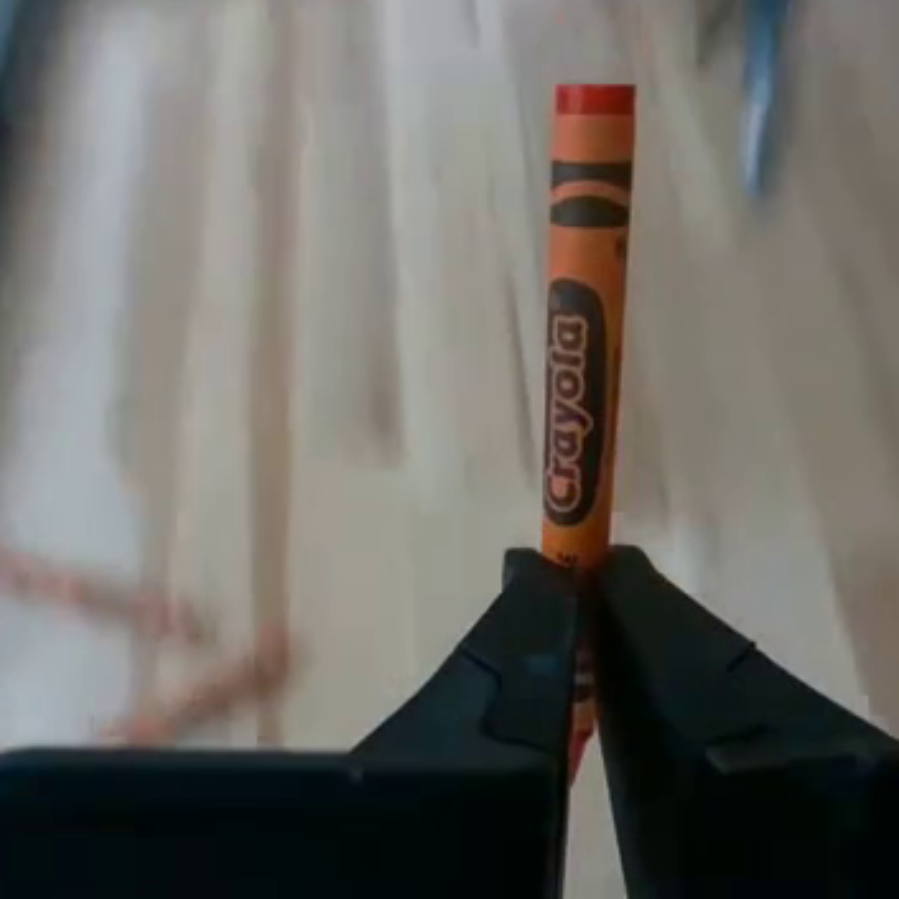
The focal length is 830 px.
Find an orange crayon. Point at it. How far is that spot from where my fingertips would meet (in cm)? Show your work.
Where the fingertips would meet: pixel (583, 592), depth ≈ 11.0 cm
Orange crayon: pixel (594, 123), depth ≈ 8.6 cm
Ahead = object depth - fingertip depth = 8.6 - 11.0 = -2.4 cm
Right of the fingertips ≈ -0.1 cm
Down from the fingertips ≈ -5.3 cm
Distance = √(ahead² + right² + down²) = √((-2.4)² + (-0.1)² + (-5.3)²) = 5.8 cm
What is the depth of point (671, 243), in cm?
33.3
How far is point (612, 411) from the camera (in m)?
0.10
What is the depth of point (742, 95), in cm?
36.7
